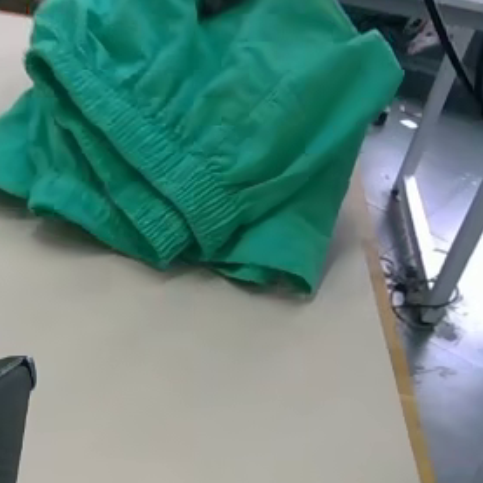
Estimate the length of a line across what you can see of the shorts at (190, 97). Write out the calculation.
Physical span ≈ 18.4 cm
Opposite edges: (34, 32), (352, 165)
Span in the image = √((352 − 34)² + (165 − 32)²) = 345 px
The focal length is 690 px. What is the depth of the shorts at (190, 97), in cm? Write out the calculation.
Depth = focal length × physical span / span in the image = 690 × 18.4 / 345 = 36.8 cm
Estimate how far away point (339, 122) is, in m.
0.358
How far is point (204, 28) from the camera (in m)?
0.388
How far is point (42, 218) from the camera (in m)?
0.371
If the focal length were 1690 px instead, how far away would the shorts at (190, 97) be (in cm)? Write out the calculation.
Depth = focal length × physical span / span in the image = 1690 × 18.4 / 345 = 90.1 cm
